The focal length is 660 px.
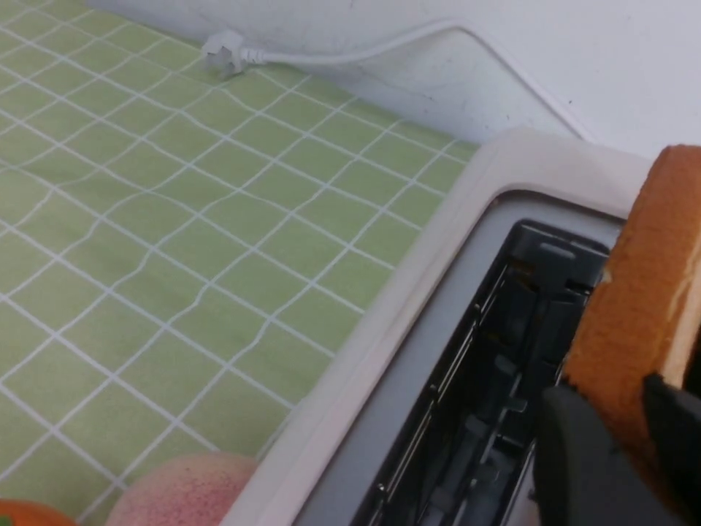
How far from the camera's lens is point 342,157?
1.645 ft

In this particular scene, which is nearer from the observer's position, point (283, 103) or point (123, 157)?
point (123, 157)

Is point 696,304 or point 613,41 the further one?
point 613,41

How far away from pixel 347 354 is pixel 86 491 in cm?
21.2

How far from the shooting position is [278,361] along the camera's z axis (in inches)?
14.71

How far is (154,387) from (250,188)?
17.2 centimetres

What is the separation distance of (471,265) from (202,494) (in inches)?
5.27

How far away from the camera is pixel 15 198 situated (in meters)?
0.478

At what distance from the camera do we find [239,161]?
1.647 ft

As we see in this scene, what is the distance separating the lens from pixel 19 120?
54.7 centimetres

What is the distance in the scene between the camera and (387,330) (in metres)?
0.183

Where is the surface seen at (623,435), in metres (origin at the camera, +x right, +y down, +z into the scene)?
(0.047, 0.030, 0.114)

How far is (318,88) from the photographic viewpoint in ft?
1.866

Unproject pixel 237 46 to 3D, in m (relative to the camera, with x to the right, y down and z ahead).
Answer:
(-0.099, -0.191, 0.589)

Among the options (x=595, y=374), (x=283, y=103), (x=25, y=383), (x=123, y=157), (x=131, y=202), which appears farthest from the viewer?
(x=283, y=103)

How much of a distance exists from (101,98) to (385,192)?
0.885 ft

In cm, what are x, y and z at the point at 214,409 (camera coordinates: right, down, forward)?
(-7.3, 7.8, 35.3)

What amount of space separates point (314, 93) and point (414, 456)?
443mm

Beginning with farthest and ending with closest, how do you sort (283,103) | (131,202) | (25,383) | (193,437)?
1. (283,103)
2. (131,202)
3. (25,383)
4. (193,437)

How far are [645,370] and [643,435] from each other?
0.016 metres

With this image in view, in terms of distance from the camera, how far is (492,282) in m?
0.204

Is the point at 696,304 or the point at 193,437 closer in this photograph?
the point at 696,304

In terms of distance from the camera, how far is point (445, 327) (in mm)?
186
